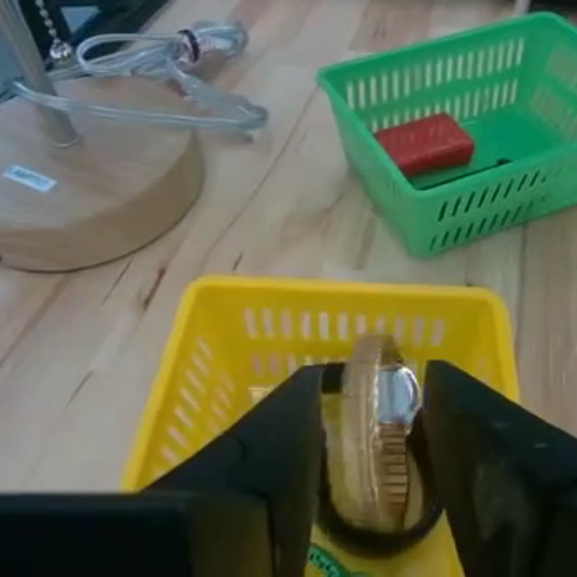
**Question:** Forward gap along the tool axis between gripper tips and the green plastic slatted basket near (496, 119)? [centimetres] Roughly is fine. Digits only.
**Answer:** 26

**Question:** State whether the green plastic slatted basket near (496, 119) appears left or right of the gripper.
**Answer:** right

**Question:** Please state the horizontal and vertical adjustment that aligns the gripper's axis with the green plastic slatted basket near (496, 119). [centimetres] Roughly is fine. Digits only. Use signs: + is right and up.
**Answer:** (10, 5)

